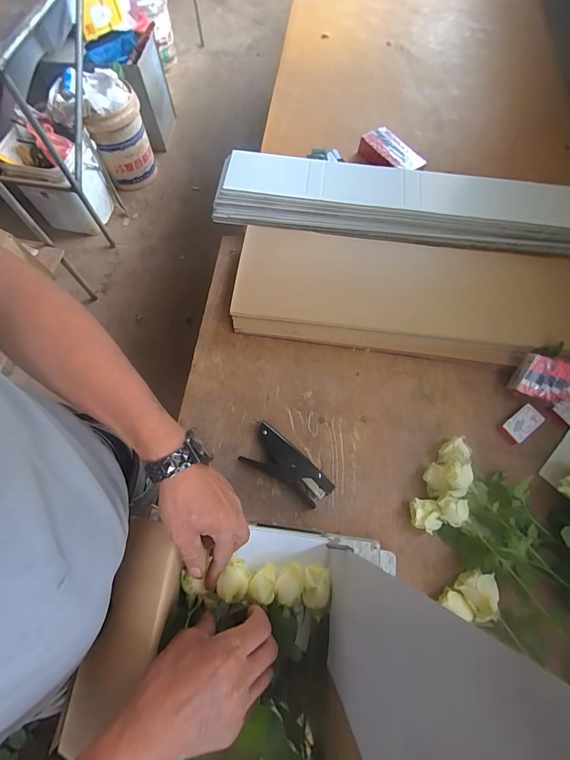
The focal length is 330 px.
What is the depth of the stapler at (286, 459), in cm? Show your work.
Edge pixels: (257, 437), (334, 488)
True span ≈ 15.1 cm
Span in the image = √((334 - 257)² + (488 - 437)²) = 92 px
Distance from the camera = focal length × true span / span in the image = 330 × 15.1 / 92 = 54.2 cm
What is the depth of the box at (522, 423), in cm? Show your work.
Edge pixels: (508, 438), (537, 410)
True span ≈ 7.1 cm
Span in the image = √((537 - 508)² + (438 - 410)²) = 40 px
Distance from the camera = focal length × true span / span in the image = 330 × 7.1 / 40 = 58.6 cm
